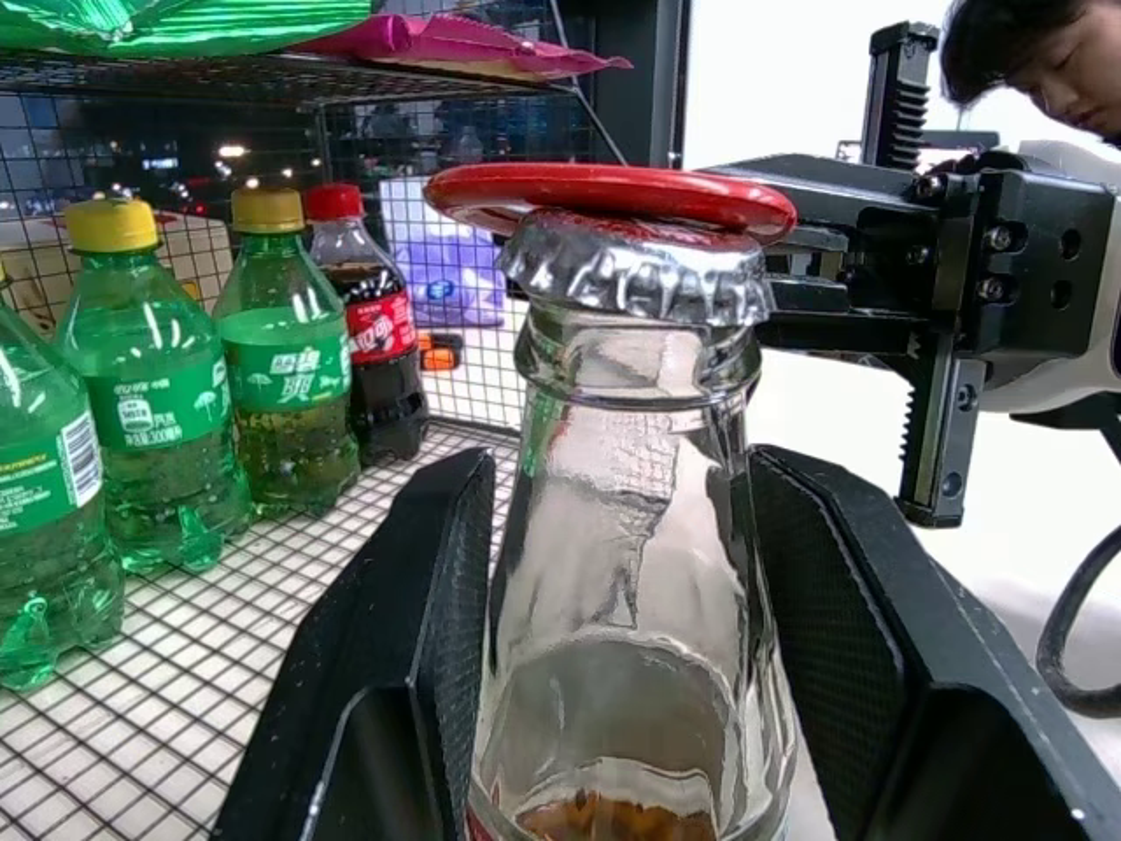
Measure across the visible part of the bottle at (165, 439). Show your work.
Actual size ≈ 16.0 cm
Edge pixels: (98, 201), (202, 570)
Size in pixels = √((202 - 98)² + (570 - 201)²) = 383 px
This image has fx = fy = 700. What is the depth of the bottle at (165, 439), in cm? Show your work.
Distance = focal length × actual size / size in pixels = 700 × 16.0 / 383 = 29.2 cm
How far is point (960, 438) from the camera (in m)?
0.141
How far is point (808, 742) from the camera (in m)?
0.088
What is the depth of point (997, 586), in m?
0.291
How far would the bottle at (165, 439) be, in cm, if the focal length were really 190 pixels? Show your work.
Distance = focal length × actual size / size in pixels = 190 × 16.0 / 383 = 7.9 cm
